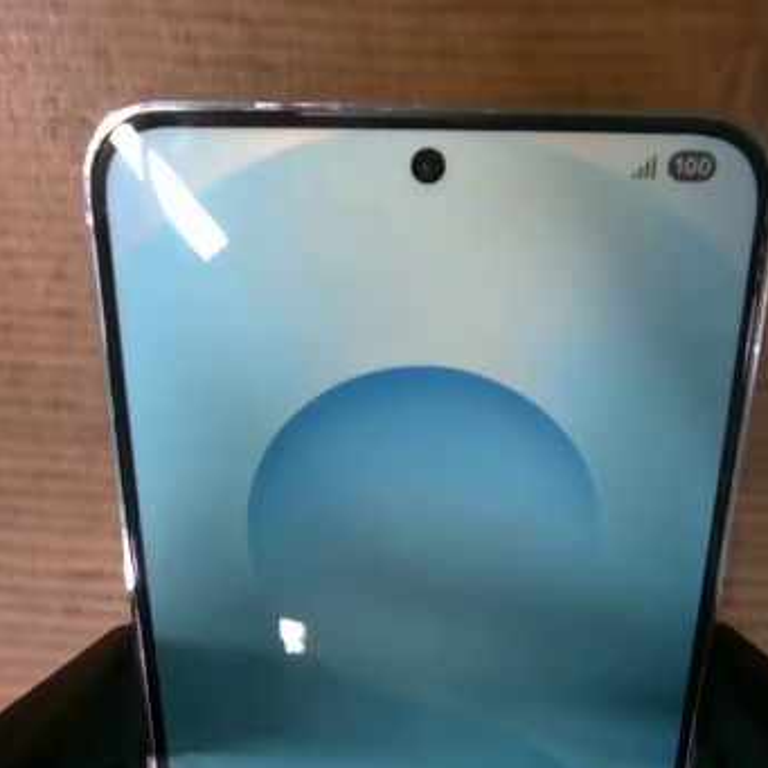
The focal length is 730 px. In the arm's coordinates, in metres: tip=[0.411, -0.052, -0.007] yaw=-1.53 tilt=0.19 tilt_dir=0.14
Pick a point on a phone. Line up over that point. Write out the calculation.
Phone: at (435, 296)
Spot straight below the gripper: (422, 665)
Offset right in the picture ≈ 0.002 m
Offset up in the picture ≈ 0.049 m
Picture right, in the arm's axes = (cos(yaw), sin(yaw)) = (cos(-1.53), sin(-1.53)) = (0.041, -0.999)
Picture up, in the arm's axes = (-sin(yaw), cos(yaw)) = (0.999, 0.041)
Move = offset right * picture right + offset up * picture up = 0.002 * (0.041, -0.999) + 0.049 * (0.999, 0.041) = (0.049, 0.000) m
Target = tip + move = (0.411, -0.052) + (0.049, 0.000) = (0.460, -0.052) m
Distance to move = sqrt(0.049^2 + 0.000^2) = 0.049 m
Lined up to begin with (within 0.02 m)? 0.049 >= 0.02, so no
